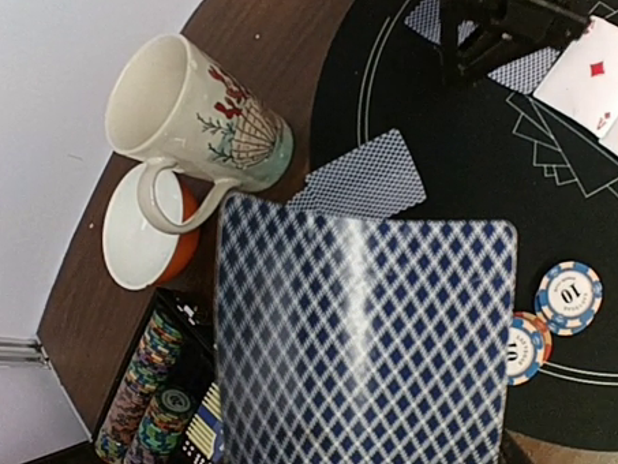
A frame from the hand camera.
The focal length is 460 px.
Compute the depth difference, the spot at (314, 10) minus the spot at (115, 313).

Approx. -7.1 cm.

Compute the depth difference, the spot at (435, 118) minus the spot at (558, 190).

Approx. 5.5 cm.

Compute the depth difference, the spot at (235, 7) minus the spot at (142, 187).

Approx. 18.4 cm.

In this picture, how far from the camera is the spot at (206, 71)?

Approx. 29.1 cm.

